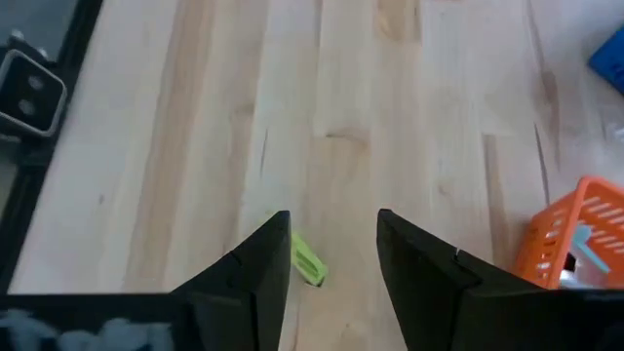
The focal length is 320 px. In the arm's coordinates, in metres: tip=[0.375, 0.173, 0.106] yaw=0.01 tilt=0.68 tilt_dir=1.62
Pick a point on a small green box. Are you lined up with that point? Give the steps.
Small green box: pixel (307, 262)
Where the gripper would land if lowered straight down: (332, 255)
Error right in the picture ≈ -0.016 m
Error up in the picture ≈ -0.007 m
Picture right, in the arm's axes = (cos(yaw), sin(yaw)) = (cos(0.01), sin(0.01)) = (1.000, 0.010)
Picture up, in the arm's axes = (-sin(yaw), cos(yaw)) = (-0.010, 1.000)
Move = error right * picture right + error up * picture up = -0.016 * (1.000, 0.010) + (-0.007) * (-0.010, 1.000) = (-0.016, -0.007) m
New position = tip + move = (0.375, 0.173) + (-0.016, -0.007) = (0.359, 0.166) m
Length of the move = sqrt((-0.016)^2 + (-0.007)^2) = 0.017 m
Lined up (within 0.02 m)? 0.017 < 0.02, so yes
